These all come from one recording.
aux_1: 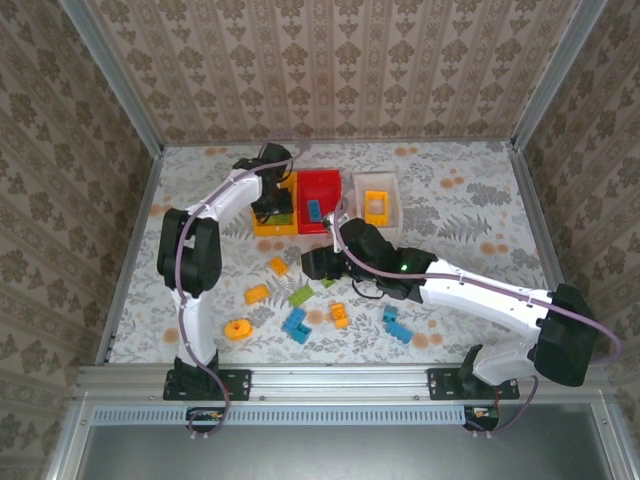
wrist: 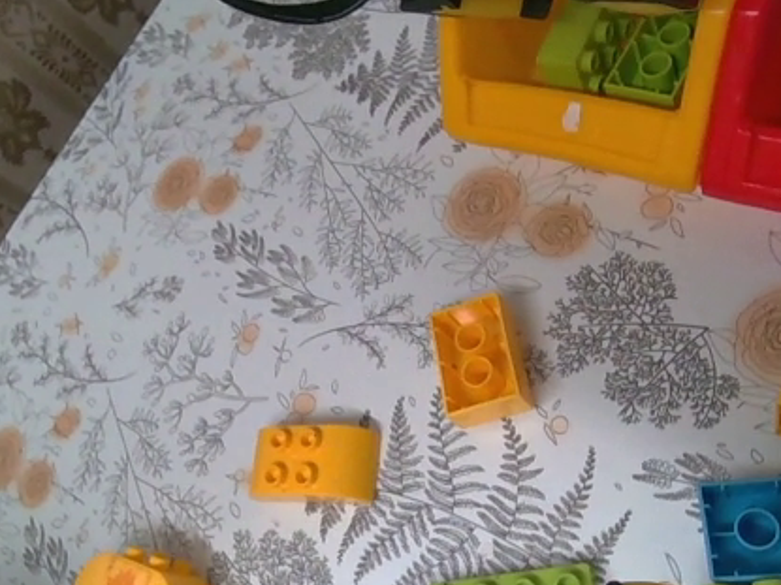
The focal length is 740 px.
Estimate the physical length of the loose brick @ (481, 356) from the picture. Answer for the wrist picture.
5.1 cm.

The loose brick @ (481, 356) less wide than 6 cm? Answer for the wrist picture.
Yep.

